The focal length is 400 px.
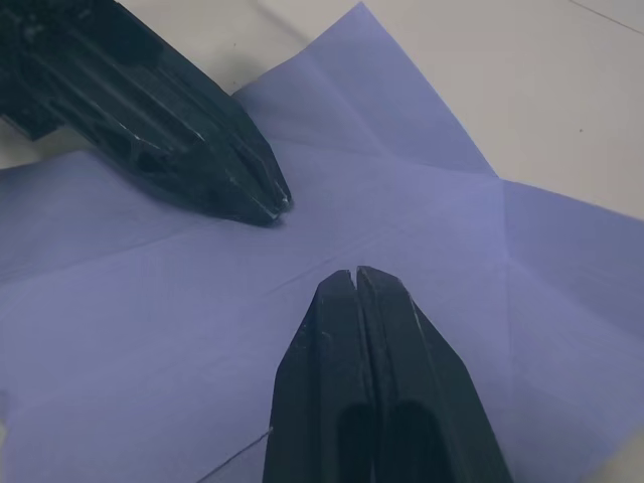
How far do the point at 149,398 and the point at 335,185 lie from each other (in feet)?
0.250

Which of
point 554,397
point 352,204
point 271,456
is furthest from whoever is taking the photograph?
point 352,204

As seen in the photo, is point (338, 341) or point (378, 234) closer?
point (338, 341)

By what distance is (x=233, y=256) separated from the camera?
10.9 centimetres

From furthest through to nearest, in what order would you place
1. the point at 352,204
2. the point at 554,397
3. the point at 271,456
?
the point at 352,204 > the point at 554,397 > the point at 271,456

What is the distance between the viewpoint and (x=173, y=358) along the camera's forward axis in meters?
0.091

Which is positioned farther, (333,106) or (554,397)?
(333,106)

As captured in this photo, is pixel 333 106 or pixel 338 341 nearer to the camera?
pixel 338 341

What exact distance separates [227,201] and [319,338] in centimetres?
5.2

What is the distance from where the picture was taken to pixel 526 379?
8.6cm

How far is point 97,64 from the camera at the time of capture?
3.80 inches

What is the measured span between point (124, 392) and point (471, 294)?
8.5 cm

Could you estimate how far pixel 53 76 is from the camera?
0.096 m

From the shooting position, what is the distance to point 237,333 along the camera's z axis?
0.096 meters

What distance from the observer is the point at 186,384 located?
88 mm

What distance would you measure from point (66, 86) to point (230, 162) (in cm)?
4.4

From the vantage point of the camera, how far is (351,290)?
0.079 metres

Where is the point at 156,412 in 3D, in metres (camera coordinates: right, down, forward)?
(-0.036, 0.037, 0.084)

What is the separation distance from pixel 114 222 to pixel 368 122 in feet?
0.290

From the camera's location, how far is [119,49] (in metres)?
0.098

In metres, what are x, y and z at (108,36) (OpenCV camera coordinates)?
(-0.054, -0.051, 0.099)

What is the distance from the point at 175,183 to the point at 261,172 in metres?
0.022

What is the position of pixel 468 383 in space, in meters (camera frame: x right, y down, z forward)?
(0.024, 0.023, 0.063)
